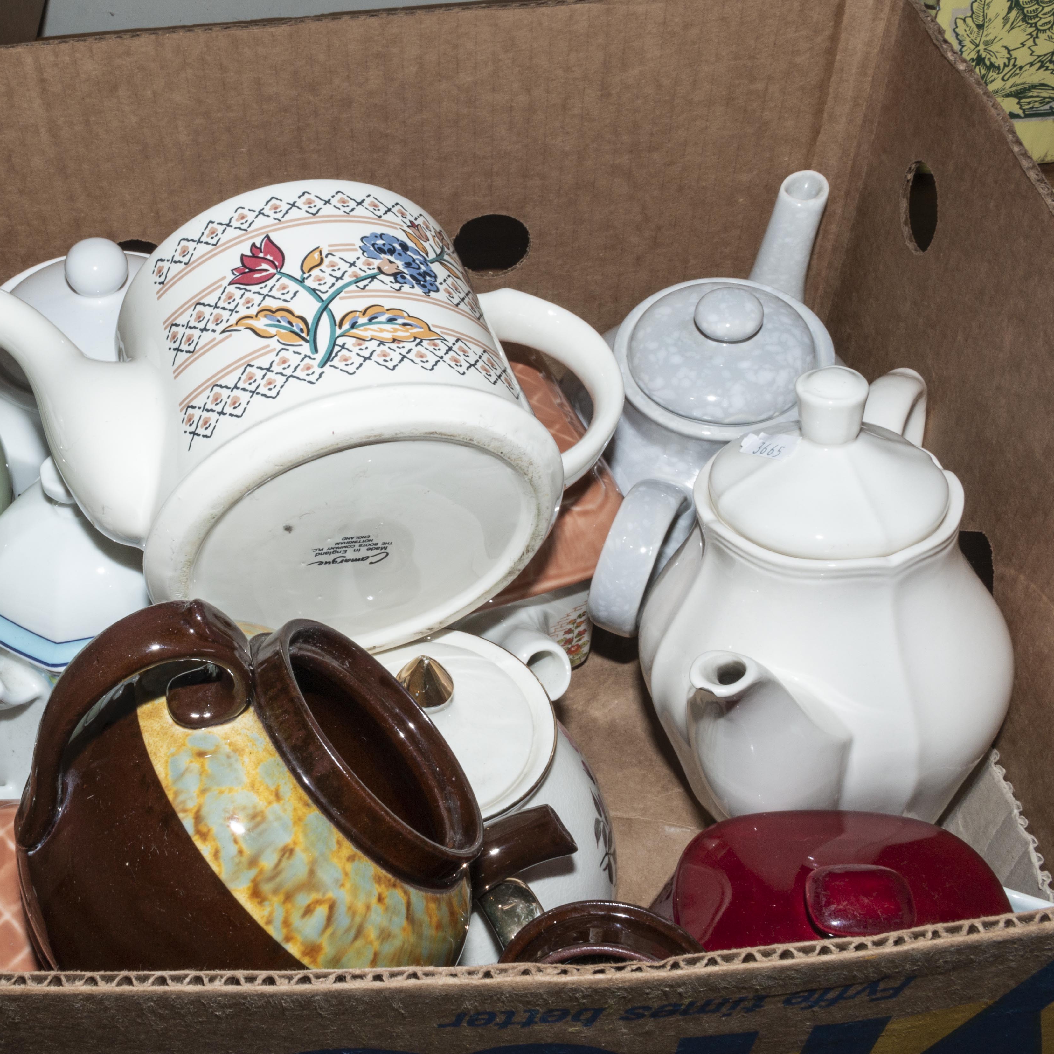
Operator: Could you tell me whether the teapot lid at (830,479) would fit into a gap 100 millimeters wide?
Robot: Yes.
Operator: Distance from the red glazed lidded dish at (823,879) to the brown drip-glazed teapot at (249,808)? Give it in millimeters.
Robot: Roughly 210 millimeters.
